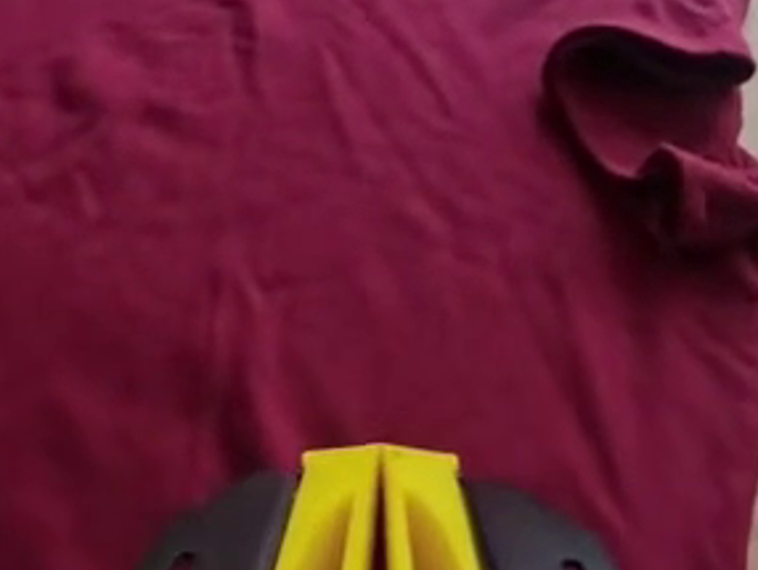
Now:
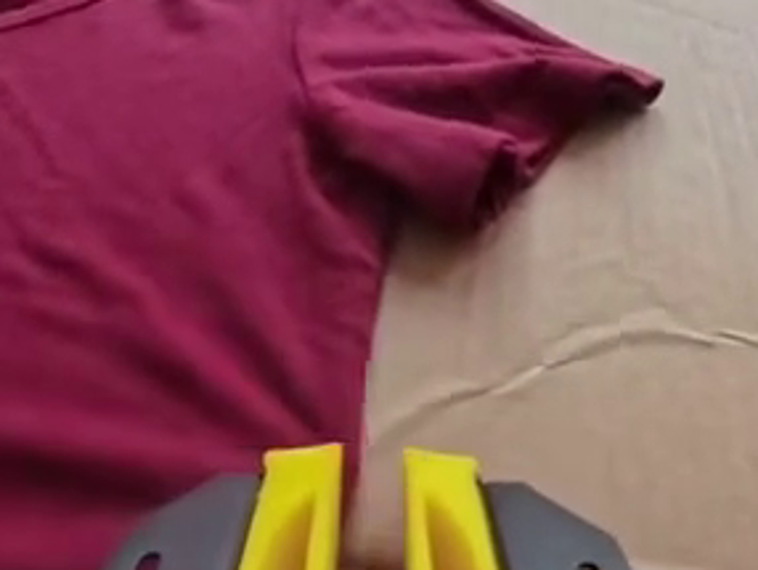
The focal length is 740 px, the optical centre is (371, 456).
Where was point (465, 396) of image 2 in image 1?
out of view
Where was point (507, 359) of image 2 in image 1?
out of view
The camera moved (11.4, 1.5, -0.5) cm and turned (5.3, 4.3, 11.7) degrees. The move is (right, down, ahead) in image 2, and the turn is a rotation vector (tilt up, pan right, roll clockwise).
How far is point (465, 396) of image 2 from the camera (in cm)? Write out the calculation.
In image 1: out of view, so can't triangulate
Depth ≈ 23.7 cm
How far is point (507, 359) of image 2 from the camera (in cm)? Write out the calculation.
In image 1: out of view, so can't triangulate
Depth ≈ 24.4 cm
